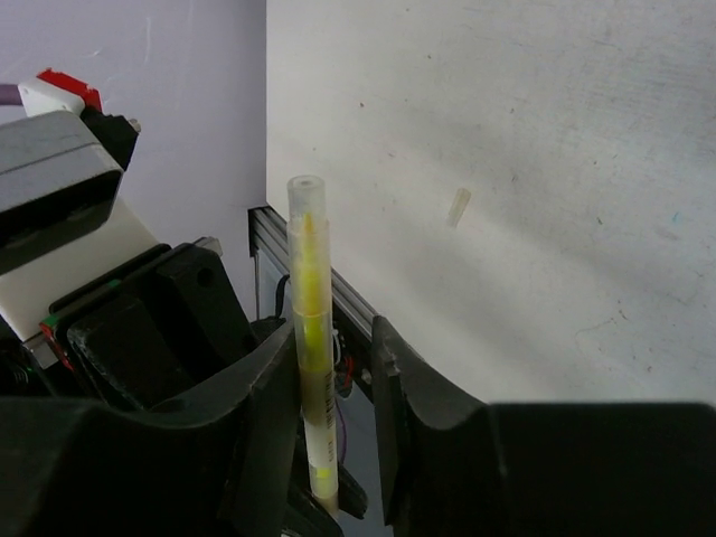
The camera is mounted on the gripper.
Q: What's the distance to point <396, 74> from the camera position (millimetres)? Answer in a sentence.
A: The camera is separated from point <396, 74> by 386 millimetres.
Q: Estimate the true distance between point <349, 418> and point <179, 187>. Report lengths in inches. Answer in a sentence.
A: The segment joining point <349, 418> and point <179, 187> has a length of 17.4 inches.
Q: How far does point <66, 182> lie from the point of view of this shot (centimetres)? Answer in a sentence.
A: From the viewpoint of this photo, point <66, 182> is 12.2 centimetres away.
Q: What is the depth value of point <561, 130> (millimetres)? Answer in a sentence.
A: Point <561, 130> has a depth from the camera of 267 millimetres.
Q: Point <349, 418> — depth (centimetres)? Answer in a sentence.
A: Looking through the camera, point <349, 418> is about 61.9 centimetres away.
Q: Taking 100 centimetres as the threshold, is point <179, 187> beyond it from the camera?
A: No
